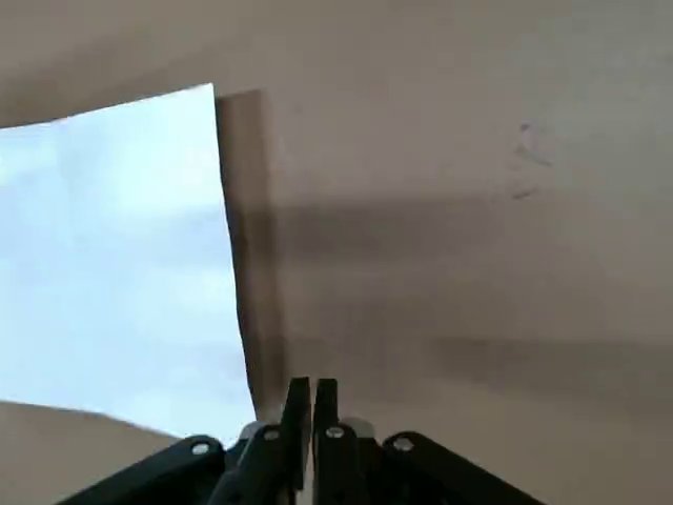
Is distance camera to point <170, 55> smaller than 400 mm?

Yep.

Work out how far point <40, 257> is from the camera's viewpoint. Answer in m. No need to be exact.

~0.28 m.

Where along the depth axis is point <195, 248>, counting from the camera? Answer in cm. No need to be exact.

~24 cm.

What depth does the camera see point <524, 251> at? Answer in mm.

~177 mm.

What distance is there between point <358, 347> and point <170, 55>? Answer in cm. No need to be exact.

~19 cm.

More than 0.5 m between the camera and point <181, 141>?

Nope.

